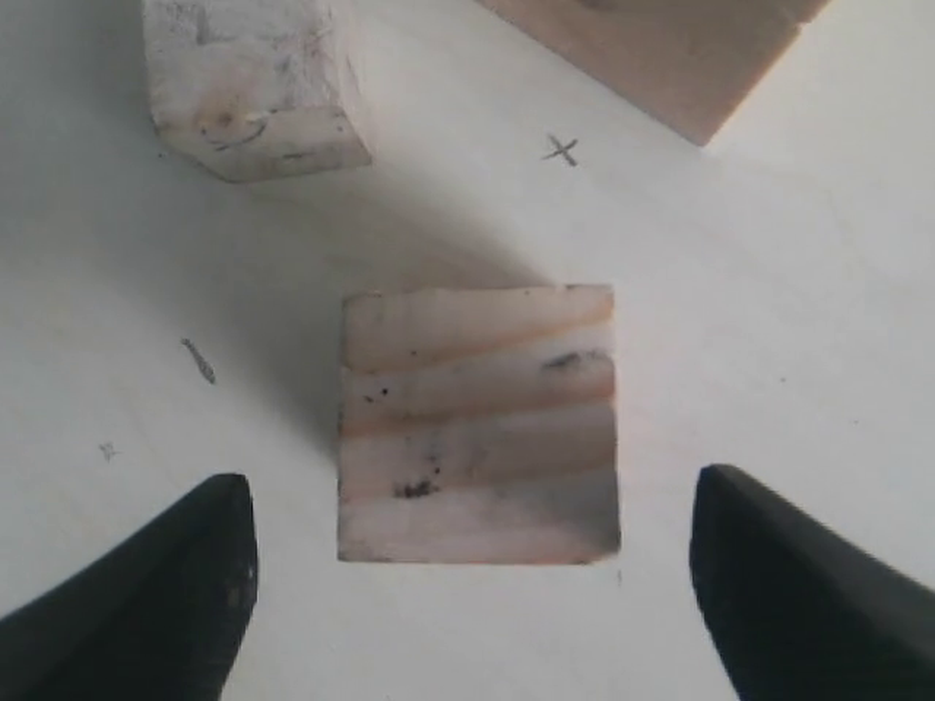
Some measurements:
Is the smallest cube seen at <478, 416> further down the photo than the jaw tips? no
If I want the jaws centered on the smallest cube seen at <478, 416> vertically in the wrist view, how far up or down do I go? up 1.3 cm
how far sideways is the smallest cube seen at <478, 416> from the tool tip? right 0.1 cm
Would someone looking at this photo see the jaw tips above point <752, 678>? yes
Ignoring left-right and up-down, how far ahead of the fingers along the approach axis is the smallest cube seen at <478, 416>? 1.4 cm
